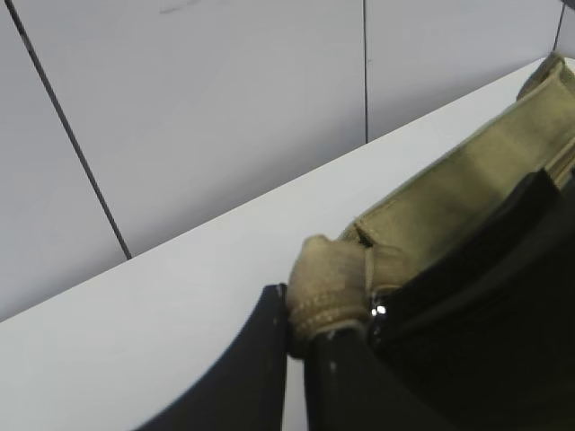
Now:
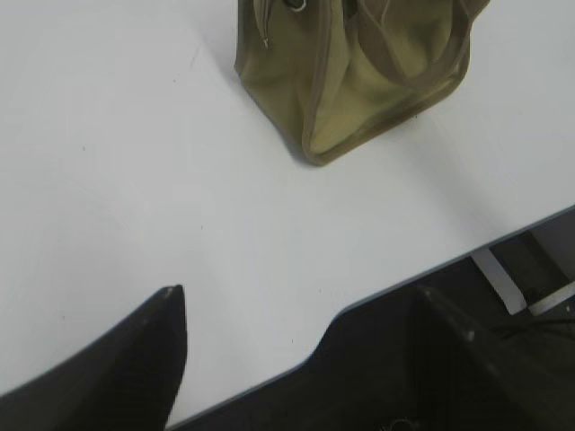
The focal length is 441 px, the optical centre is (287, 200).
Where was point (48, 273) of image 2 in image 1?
out of view
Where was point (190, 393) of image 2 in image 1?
out of view
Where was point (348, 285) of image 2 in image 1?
out of view
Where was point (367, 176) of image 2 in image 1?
out of view
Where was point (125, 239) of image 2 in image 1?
out of view
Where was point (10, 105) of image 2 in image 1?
out of view
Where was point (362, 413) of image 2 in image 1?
out of view
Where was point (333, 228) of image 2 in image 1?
out of view
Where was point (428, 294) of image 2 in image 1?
on the gripper
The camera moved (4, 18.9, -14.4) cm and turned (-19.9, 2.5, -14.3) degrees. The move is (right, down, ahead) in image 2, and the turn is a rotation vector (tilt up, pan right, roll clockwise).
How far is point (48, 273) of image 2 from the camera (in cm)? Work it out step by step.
Same point in image 1: out of view, so can't triangulate
Estimated depth: about 34.5 cm
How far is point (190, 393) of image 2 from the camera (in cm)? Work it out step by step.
Same point in image 1: out of view, so can't triangulate
Estimated depth: about 30.7 cm
